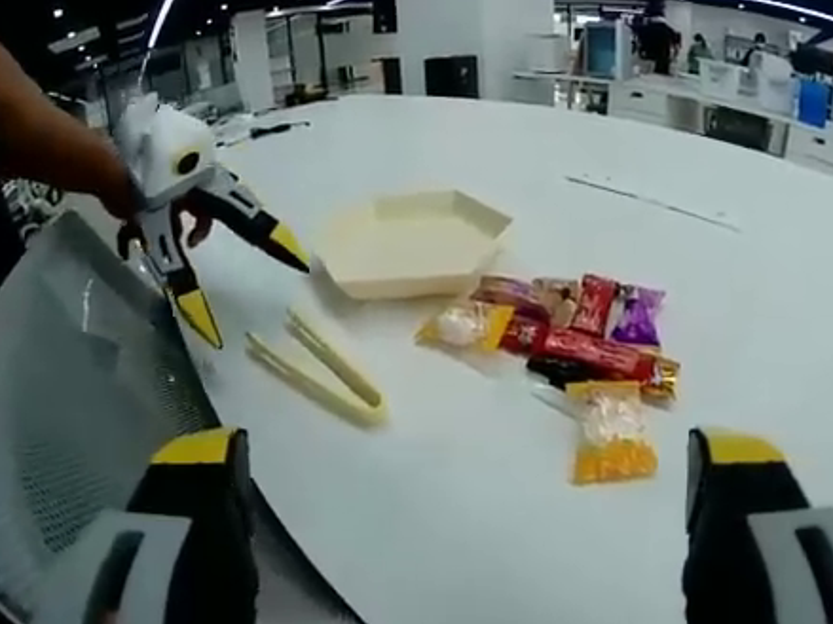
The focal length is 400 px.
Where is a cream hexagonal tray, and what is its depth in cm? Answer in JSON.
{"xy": [420, 245], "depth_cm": 44.4}
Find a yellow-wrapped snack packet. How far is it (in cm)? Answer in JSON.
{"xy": [613, 450], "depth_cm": 20.7}
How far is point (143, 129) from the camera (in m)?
0.209
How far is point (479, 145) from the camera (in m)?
0.836
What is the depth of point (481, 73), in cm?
292.0
